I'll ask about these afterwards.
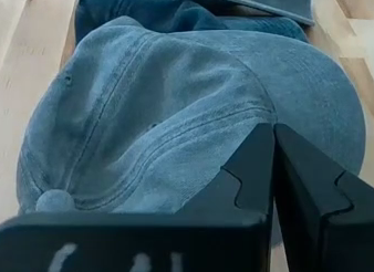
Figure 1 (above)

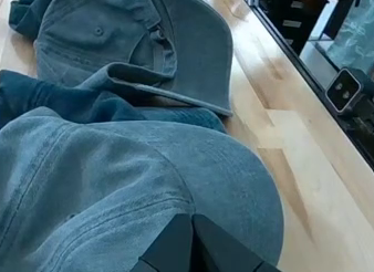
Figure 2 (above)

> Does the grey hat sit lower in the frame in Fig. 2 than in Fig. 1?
yes
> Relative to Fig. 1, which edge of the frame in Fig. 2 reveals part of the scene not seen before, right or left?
right
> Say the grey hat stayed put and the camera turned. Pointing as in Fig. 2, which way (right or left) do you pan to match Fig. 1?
left
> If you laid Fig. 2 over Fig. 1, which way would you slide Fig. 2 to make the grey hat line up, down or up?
up
